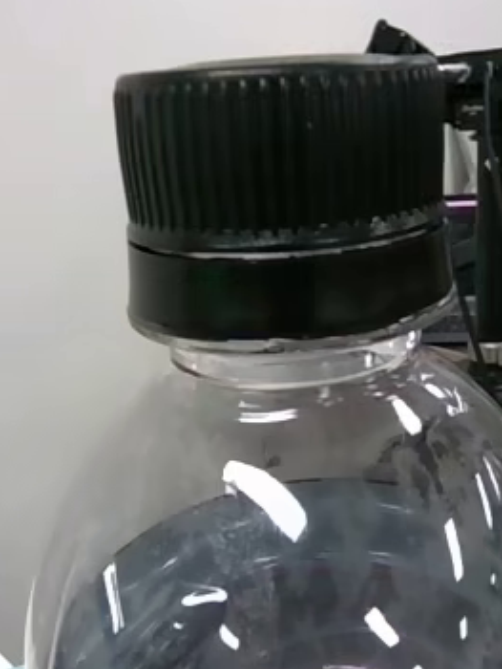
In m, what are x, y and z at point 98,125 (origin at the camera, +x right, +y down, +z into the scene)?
(-0.285, -0.391, 1.496)

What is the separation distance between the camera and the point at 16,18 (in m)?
1.362

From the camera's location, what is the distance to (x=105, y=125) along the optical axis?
1508 millimetres

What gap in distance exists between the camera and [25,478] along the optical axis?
1536mm

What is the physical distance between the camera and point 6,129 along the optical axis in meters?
1.386

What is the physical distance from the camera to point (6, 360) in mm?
1464

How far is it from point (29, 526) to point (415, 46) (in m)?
1.219

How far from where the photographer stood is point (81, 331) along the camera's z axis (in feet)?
5.111

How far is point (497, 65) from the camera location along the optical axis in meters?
0.599

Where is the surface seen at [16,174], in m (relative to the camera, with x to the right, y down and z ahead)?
(-0.414, -0.279, 1.411)

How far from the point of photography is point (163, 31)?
5.083 ft

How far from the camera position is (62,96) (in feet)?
4.723

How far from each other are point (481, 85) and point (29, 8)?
3.306 feet

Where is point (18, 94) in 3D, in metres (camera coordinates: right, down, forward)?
(-0.400, -0.411, 1.387)
